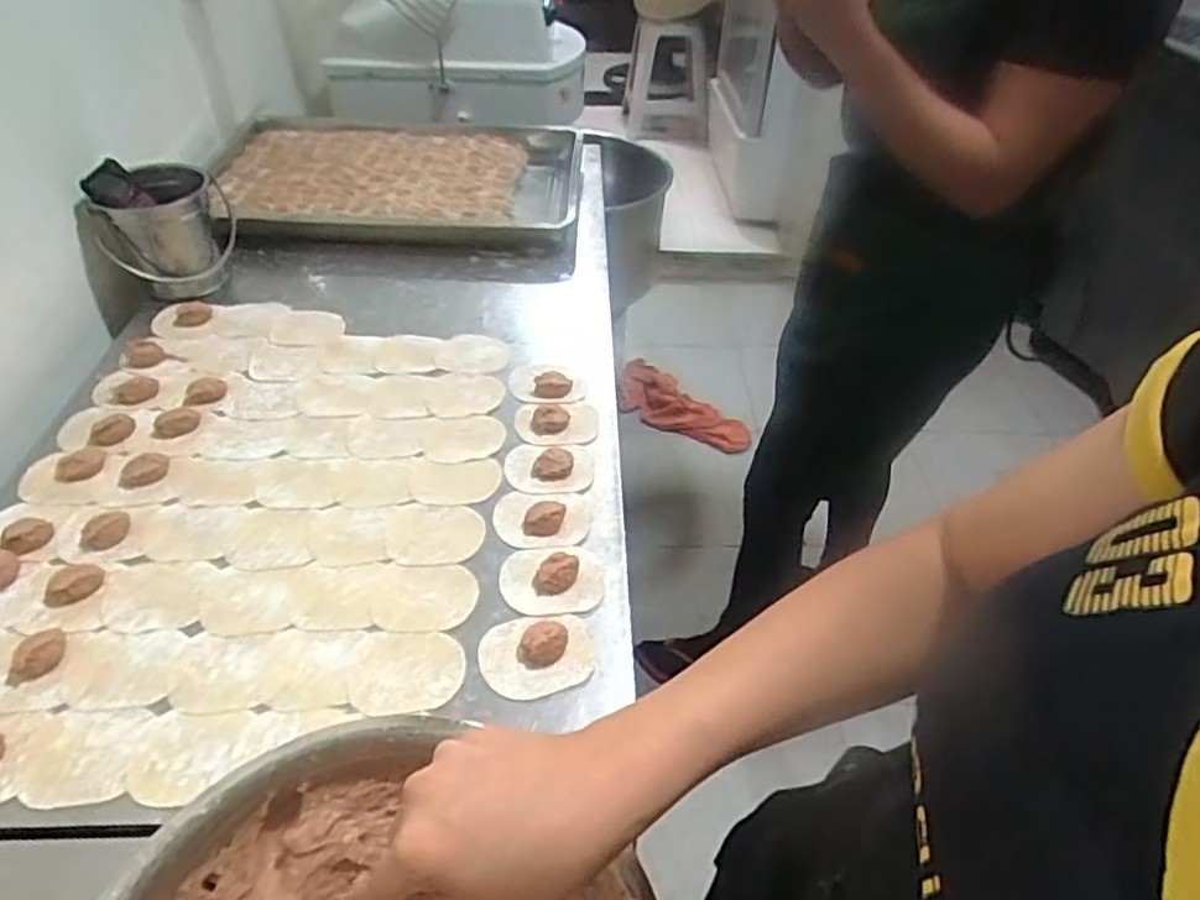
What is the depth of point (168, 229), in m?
0.912
